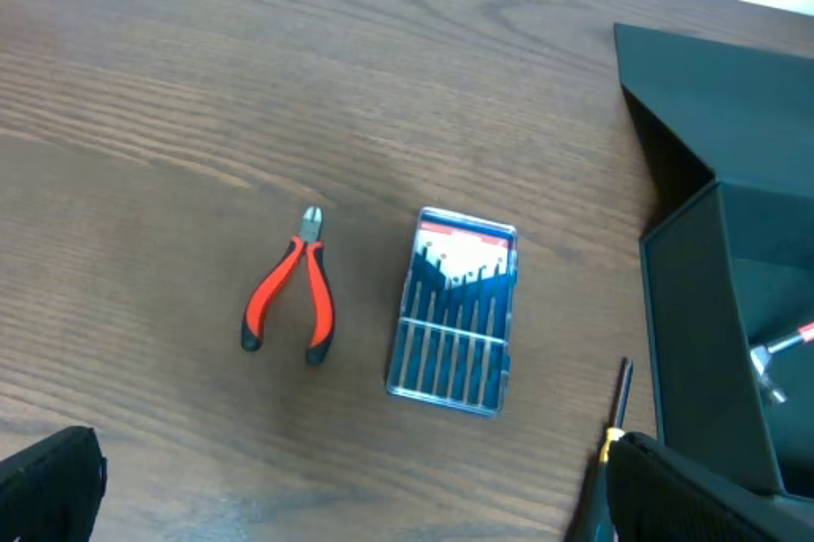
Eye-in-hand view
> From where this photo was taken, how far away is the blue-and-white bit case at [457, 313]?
Looks like 334 mm.
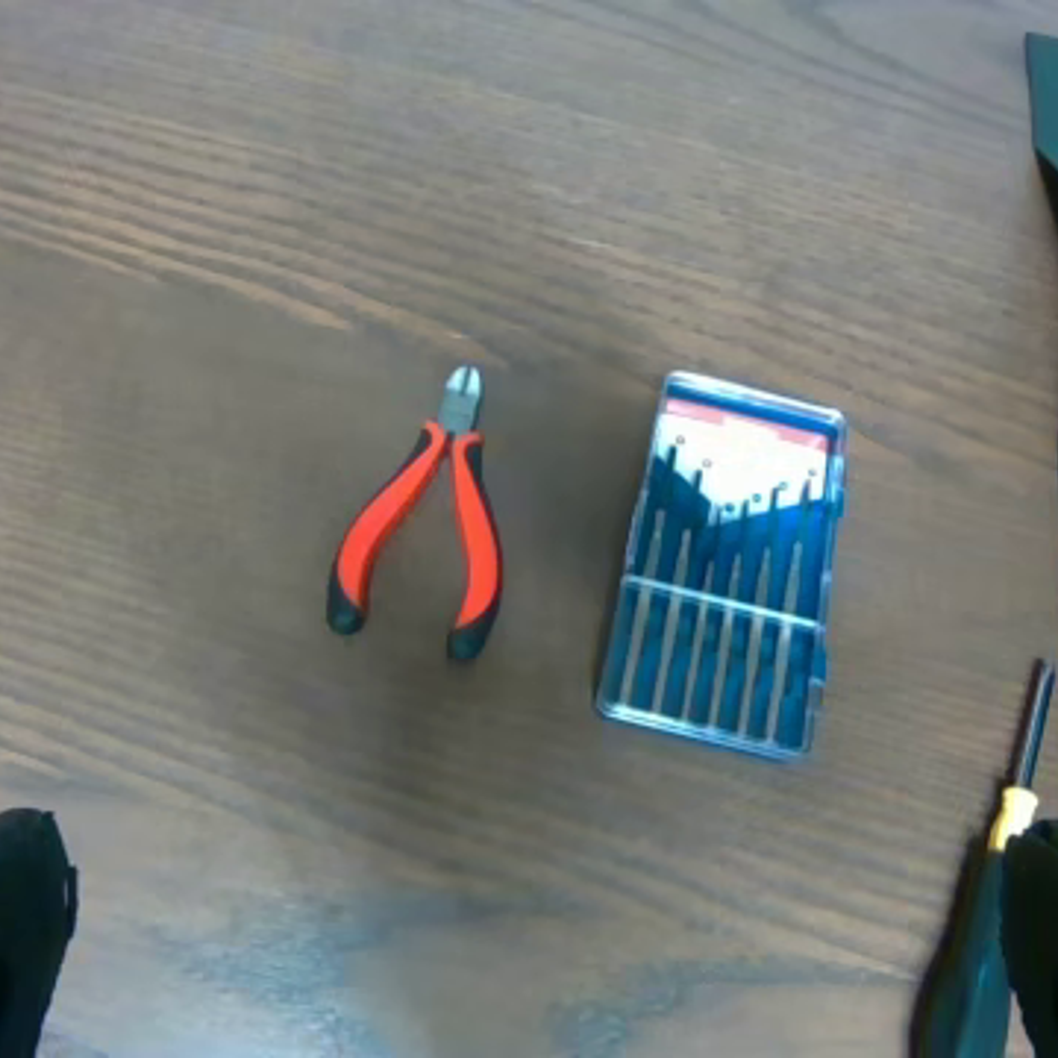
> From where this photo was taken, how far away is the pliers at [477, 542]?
Looks like 327 mm.
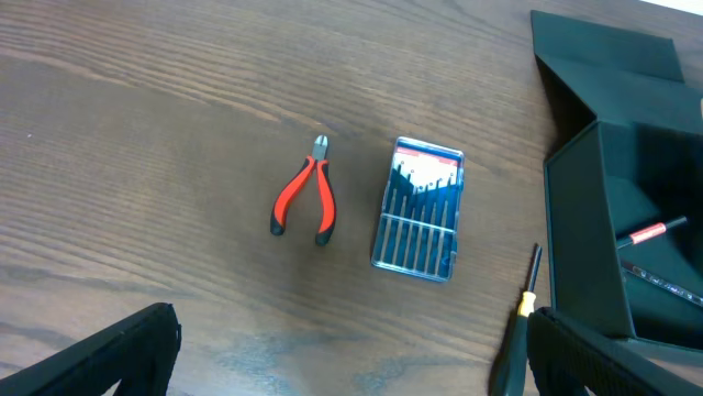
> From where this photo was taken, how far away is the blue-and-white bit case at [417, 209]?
Looks like 332 mm.
